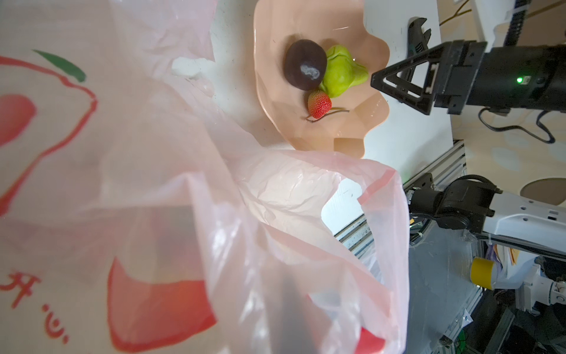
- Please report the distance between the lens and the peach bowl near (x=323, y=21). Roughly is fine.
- 12 in
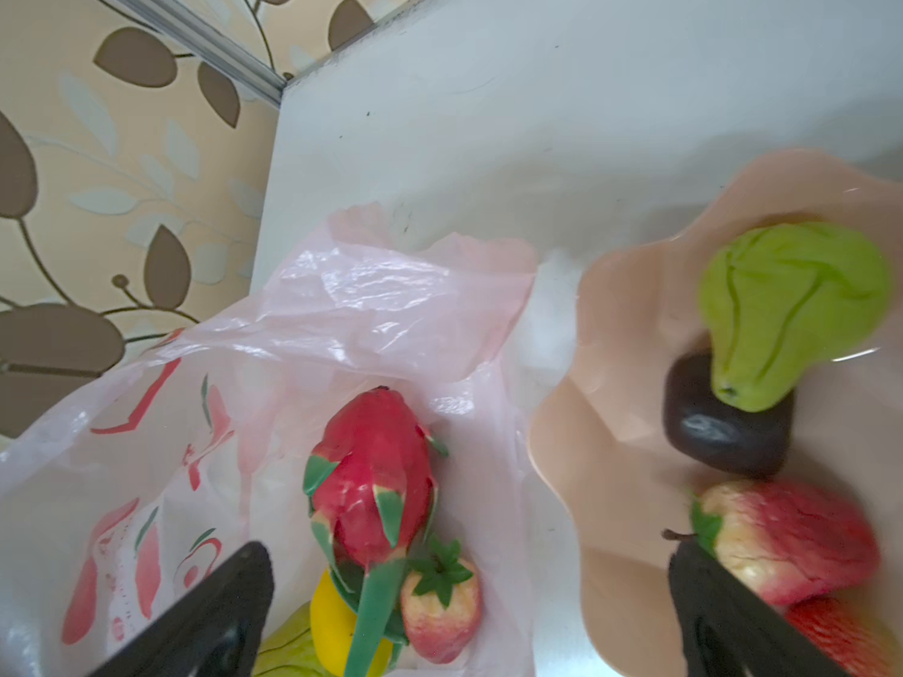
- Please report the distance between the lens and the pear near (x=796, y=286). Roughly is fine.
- 6 in
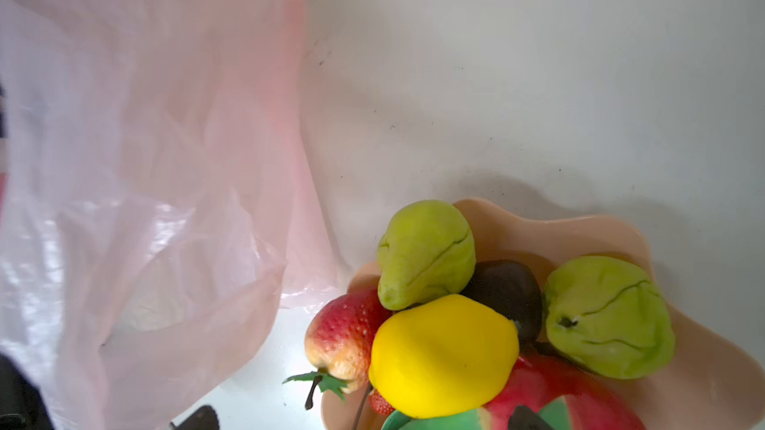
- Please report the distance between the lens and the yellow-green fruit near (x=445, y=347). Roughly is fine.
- 6 in
